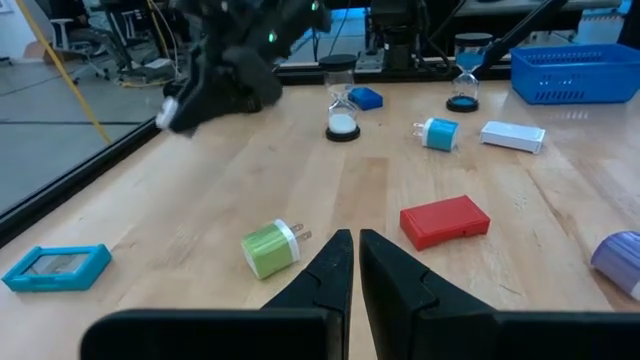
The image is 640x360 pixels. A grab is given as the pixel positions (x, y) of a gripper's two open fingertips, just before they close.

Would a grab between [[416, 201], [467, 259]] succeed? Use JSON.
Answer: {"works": true}

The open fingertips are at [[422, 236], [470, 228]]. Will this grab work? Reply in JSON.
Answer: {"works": false, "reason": "too_narrow"}

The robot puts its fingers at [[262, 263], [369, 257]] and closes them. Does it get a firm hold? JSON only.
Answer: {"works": false, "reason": "finger_hits_object"}

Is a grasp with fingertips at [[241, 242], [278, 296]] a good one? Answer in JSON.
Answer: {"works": true}

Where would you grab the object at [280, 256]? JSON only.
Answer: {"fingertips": [[236, 281], [304, 240]]}

